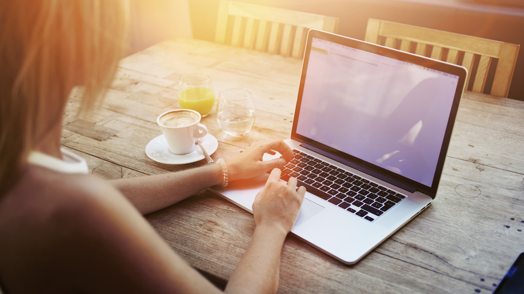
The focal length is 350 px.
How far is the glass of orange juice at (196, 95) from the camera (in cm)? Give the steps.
Edge pixels: (201, 73), (201, 116)
Real size across the view ~ 14.3 cm
Size in the image = 116 - 73 = 43 px
Depth = focal length * real size / size in the image = 350 * 14.3 / 43 = 116.4 cm
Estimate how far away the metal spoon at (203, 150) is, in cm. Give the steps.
Edge pixels: (197, 141), (211, 162)
Real size across the view ~ 7.0 cm
Size in the image = sqrt((211 - 197)**2 + (162 - 141)**2) = 25 px
Depth = focal length * real size / size in the image = 350 * 7.0 / 25 = 98.0 cm
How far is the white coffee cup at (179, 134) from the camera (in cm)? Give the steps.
Edge pixels: (170, 110), (189, 153)
Real size across the view ~ 13.0 cm
Size in the image = sqrt((189 - 170)**2 + (153 - 110)**2) = 47 px
Depth = focal length * real size / size in the image = 350 * 13.0 / 47 = 96.8 cm
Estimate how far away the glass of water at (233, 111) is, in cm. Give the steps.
Edge pixels: (235, 88), (235, 135)
Real size across the view ~ 14.6 cm
Size in the image = 135 - 88 = 47 px
Depth = focal length * real size / size in the image = 350 * 14.6 / 47 = 108.7 cm
